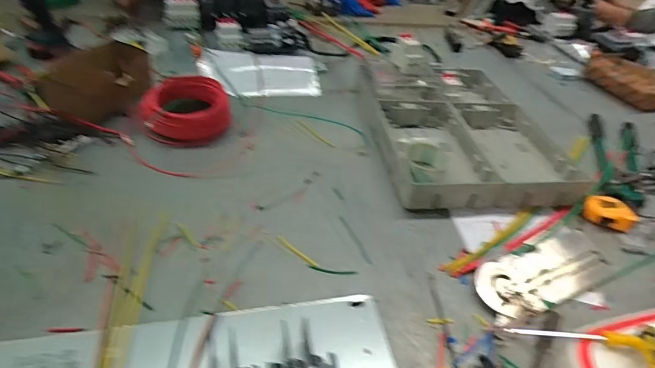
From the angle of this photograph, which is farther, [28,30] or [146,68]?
[28,30]

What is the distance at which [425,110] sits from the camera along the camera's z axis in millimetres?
954

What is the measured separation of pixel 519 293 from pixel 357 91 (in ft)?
2.13

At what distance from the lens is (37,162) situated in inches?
30.26

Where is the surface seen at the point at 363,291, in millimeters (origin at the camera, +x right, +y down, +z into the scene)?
(52, 156, 595)

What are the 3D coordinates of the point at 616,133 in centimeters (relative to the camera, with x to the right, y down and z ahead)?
(69.4, -12.1, 99.5)

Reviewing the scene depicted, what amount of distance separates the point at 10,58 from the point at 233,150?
724 mm

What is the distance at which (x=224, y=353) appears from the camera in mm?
462

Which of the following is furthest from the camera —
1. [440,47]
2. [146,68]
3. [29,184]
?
[440,47]

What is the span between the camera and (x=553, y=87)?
3.898 ft

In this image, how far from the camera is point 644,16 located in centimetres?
152.0

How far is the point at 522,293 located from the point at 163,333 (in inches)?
19.48

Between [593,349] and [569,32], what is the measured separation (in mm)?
1359

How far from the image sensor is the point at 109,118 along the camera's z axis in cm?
86.3

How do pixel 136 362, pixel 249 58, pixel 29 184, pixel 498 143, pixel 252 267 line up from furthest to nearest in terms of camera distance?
pixel 249 58
pixel 498 143
pixel 29 184
pixel 252 267
pixel 136 362

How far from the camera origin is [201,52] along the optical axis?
3.731 ft

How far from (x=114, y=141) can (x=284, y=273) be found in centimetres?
48.3

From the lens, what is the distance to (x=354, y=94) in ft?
3.51

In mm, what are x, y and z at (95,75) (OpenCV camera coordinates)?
(-479, -223, 842)

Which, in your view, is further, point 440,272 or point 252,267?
point 440,272

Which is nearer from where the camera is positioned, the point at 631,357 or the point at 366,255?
the point at 631,357

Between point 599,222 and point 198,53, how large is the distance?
3.380ft

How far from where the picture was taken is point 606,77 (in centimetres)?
120.0
